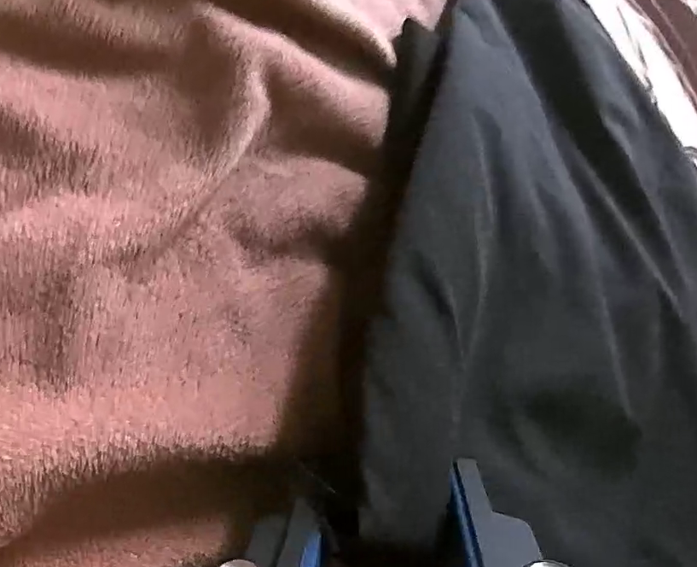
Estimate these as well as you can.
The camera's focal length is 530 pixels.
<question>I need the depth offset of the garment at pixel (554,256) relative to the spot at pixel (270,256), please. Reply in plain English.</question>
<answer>From the viewpoint, the garment at pixel (554,256) is farther than the spot at pixel (270,256) by approximately 3.1 centimetres.</answer>
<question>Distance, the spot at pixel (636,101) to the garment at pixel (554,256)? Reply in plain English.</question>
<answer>The distance separating the spot at pixel (636,101) and the garment at pixel (554,256) is roughly 17.0 centimetres.</answer>
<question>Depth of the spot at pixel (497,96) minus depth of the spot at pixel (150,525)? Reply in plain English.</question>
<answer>With the spot at pixel (150,525) set to zero depth, the spot at pixel (497,96) sits at 8.2 centimetres.</answer>
